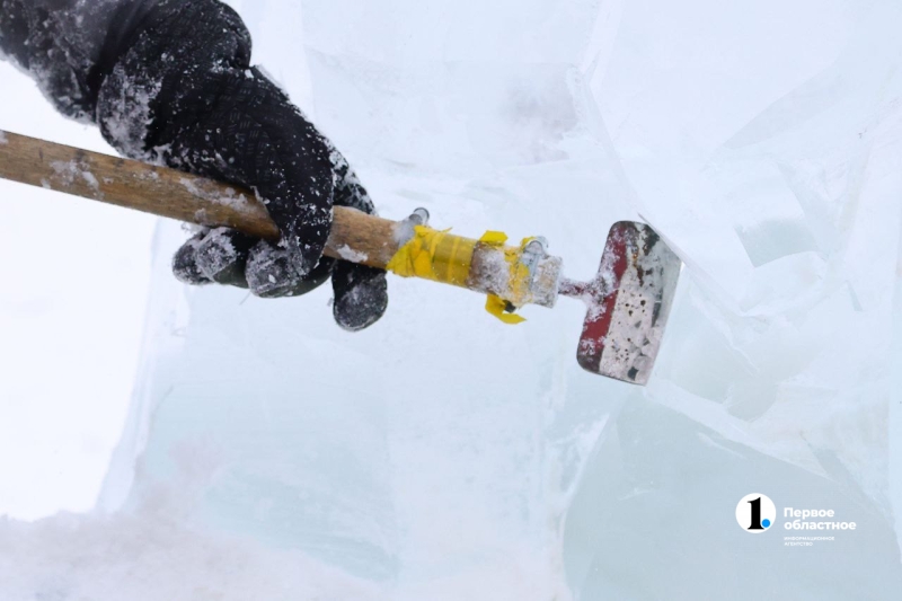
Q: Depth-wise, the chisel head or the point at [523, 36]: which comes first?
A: The nearer one is the chisel head.
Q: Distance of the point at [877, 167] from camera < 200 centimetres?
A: yes
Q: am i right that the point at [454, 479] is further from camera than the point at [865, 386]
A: yes
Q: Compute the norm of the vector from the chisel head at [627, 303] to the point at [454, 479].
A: 31.4 centimetres or so.
